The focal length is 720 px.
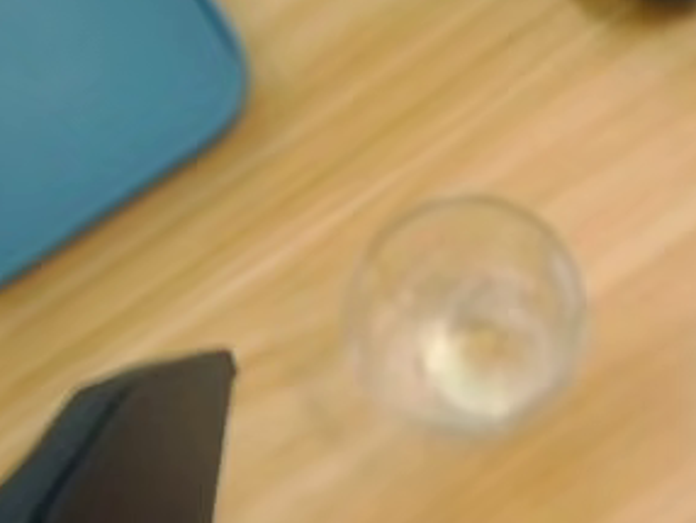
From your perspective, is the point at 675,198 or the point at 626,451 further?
the point at 675,198

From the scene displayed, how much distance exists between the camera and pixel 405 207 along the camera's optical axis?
0.31m

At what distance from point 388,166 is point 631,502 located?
17.1 centimetres

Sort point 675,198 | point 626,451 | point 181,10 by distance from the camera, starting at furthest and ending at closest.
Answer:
point 181,10 → point 675,198 → point 626,451

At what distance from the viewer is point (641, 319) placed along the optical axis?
10.74 inches

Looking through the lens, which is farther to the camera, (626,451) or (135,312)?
(135,312)

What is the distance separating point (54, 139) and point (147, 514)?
290 mm

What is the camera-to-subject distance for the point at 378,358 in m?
0.30

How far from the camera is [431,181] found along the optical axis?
31.2 cm

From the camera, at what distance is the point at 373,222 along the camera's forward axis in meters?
0.32

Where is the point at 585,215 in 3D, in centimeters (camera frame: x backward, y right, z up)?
(-29.0, 9.5, 2.1)

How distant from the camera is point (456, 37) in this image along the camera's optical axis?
0.33 metres

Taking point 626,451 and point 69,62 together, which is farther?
point 69,62

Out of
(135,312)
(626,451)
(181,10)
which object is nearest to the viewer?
(626,451)

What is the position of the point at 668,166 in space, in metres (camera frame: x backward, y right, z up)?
(-0.286, 0.129, 0.041)

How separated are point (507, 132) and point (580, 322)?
0.281ft

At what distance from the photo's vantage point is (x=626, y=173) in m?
0.29

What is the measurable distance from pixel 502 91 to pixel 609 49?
0.05 metres

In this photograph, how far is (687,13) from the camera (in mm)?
300

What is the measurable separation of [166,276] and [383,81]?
0.12 metres

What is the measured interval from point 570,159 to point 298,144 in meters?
0.12

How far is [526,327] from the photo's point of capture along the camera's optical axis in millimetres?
285

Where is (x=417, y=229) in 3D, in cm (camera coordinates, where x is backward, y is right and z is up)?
(-30.7, 2.8, 1.3)
